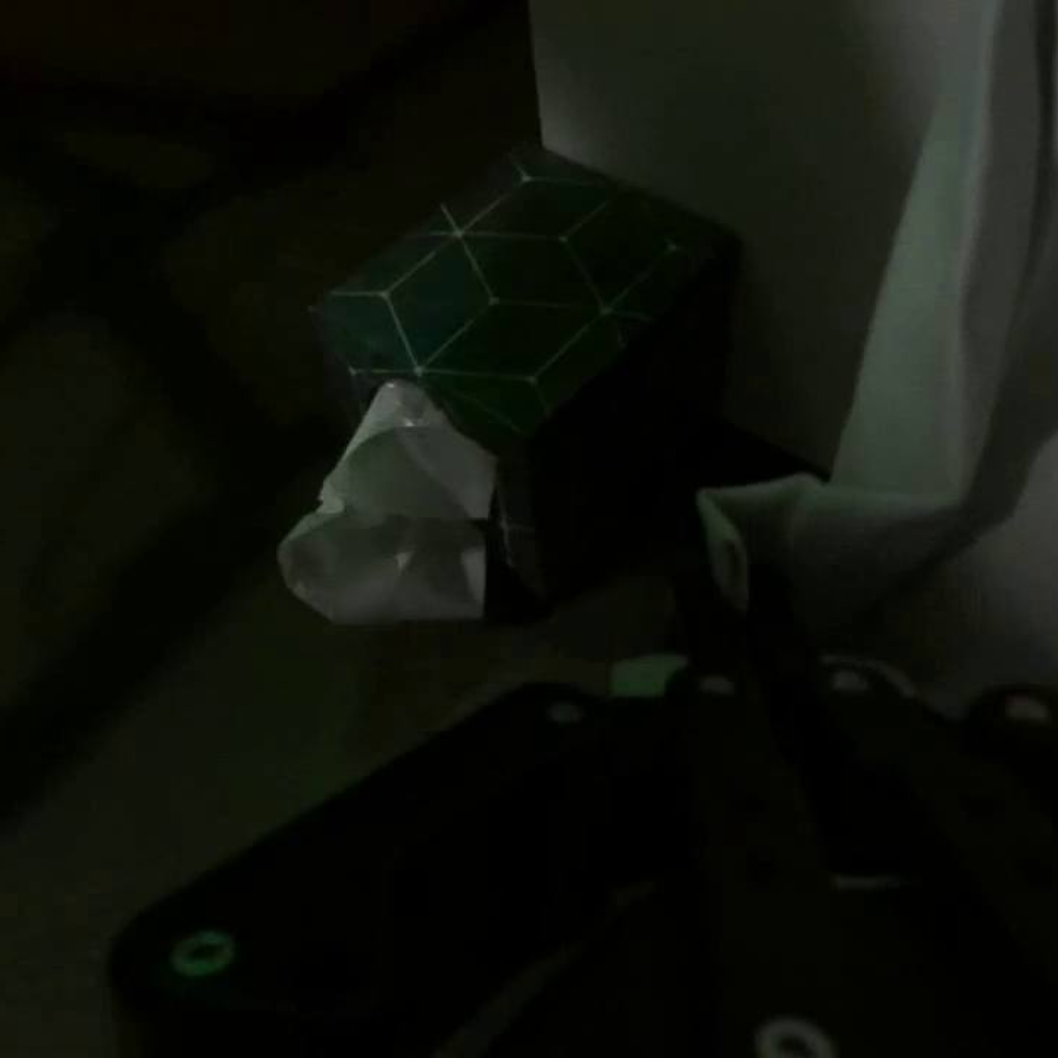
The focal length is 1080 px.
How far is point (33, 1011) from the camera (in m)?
0.399
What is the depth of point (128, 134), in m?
0.736
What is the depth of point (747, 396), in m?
0.497
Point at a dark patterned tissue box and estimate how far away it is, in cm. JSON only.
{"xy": [541, 306], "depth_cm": 41.3}
